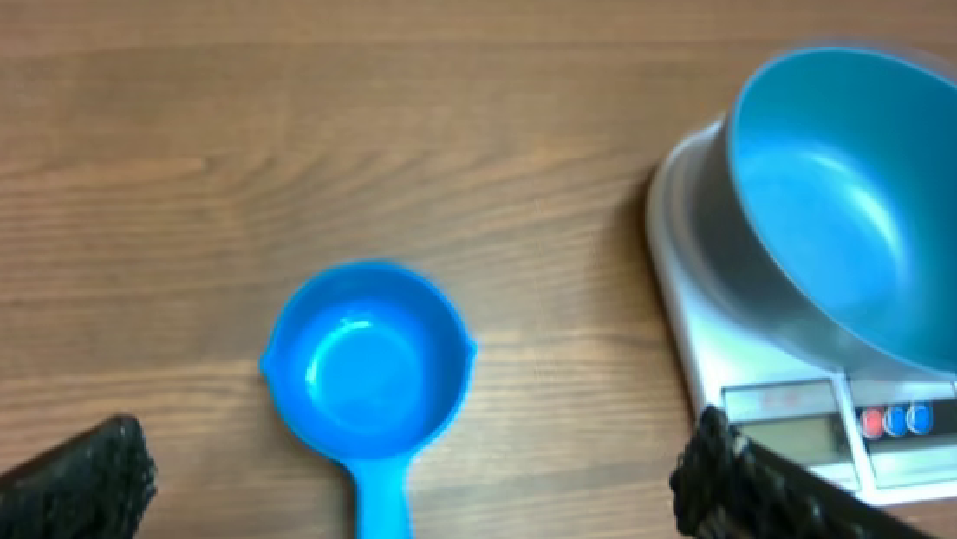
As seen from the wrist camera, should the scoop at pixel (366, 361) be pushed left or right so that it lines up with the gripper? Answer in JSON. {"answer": "right"}
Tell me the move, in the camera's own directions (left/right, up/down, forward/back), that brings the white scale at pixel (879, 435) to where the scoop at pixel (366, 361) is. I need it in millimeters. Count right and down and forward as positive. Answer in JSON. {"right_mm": -265, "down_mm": -41, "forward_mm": -6}
